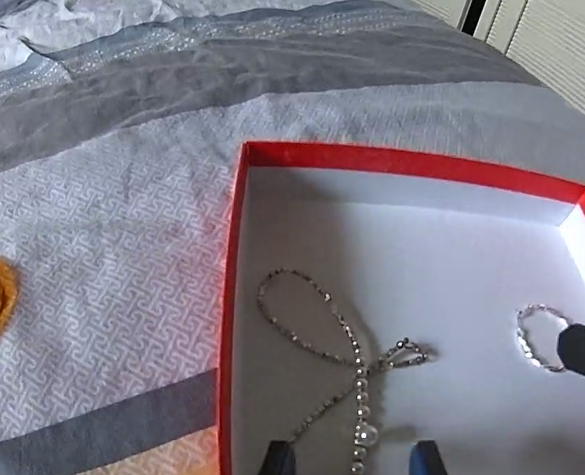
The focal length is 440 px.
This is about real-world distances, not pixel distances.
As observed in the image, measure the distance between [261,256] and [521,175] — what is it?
0.491 ft

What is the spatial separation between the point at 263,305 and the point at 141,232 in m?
0.078

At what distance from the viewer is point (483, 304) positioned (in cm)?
20.4

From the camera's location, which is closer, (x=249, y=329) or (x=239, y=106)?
(x=249, y=329)

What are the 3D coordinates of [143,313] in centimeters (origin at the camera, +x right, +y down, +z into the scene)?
(-6.7, 3.1, 18.6)

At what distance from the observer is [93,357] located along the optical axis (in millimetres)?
170

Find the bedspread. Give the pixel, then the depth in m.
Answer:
[110,230], 0.217 m

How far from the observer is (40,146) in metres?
0.270

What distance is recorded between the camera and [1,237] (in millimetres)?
213

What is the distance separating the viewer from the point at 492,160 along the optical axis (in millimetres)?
289

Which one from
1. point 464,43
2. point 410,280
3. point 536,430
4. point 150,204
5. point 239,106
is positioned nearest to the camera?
point 536,430

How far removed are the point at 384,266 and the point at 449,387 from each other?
2.69 inches

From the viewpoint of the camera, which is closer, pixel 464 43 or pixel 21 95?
pixel 21 95

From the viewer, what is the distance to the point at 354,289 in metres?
0.204

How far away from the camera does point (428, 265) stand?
217 millimetres

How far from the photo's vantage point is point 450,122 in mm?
317

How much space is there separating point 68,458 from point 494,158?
312mm

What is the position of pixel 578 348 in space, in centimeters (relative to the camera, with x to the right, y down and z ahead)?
(10.6, 3.7, 13.4)
